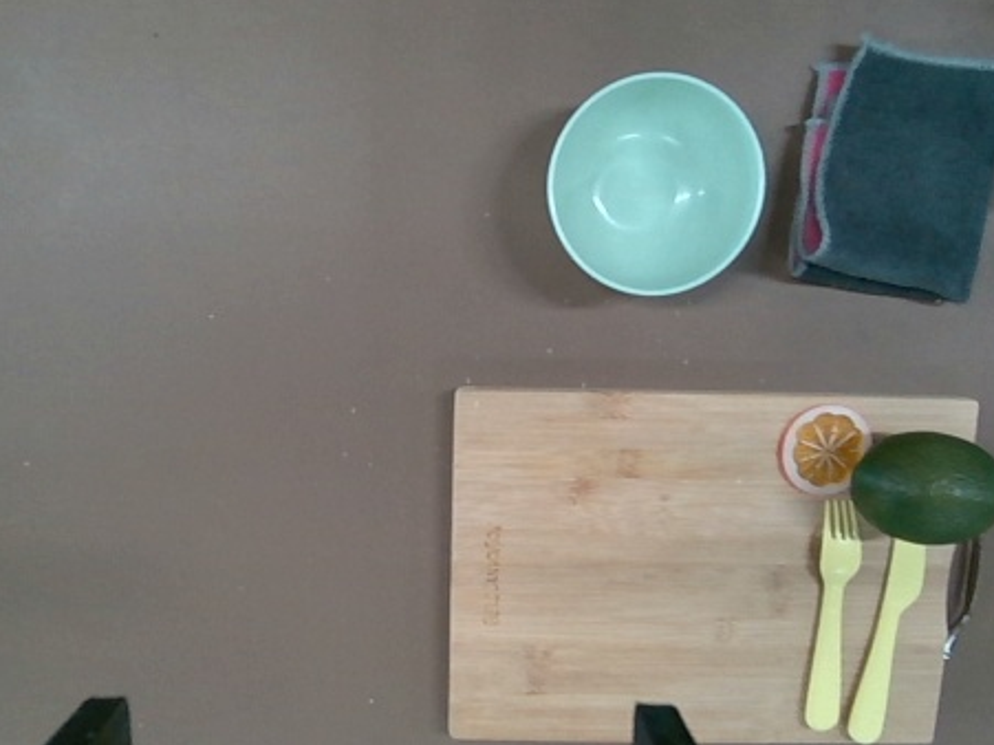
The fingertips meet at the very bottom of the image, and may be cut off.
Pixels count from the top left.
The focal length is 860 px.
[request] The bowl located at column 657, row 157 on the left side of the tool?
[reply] no
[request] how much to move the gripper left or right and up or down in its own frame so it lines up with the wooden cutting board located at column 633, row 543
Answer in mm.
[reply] 134 mm right, then 67 mm down
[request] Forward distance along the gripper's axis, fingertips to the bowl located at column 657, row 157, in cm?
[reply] 35.5 cm
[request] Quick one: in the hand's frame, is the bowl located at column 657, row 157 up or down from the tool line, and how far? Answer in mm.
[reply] 170 mm up
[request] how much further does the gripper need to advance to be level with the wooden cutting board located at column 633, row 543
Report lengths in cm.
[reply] 37.5 cm
